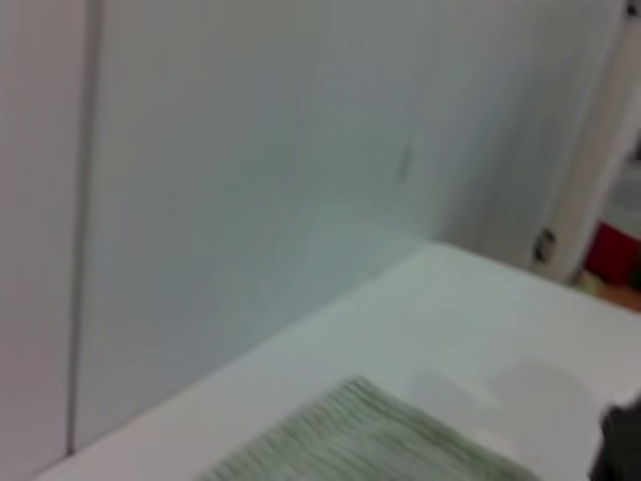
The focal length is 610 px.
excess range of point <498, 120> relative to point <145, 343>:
45.7 cm
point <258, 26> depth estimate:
42.3 cm
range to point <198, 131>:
40.8 cm
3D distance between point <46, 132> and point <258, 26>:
17.1 cm
